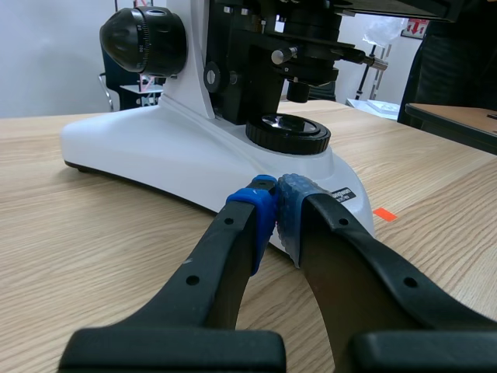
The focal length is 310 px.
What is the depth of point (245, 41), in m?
0.212
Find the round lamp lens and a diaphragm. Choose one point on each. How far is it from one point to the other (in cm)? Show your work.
Round lamp lens: pixel (289, 134), depth ~ 21.2 cm
Diaphragm: pixel (304, 68), depth ~ 19.8 cm
Difference in the image plane ~ 4.1 cm
Depth difference = 21.2 - 19.8 = 1.4 cm
Distance = sqrt(difference in the image plane**2 + depth difference**2) = sqrt(4.1**2 + 1.4**2) = 4.3 cm
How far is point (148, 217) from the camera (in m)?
0.249
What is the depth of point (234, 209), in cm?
10.1
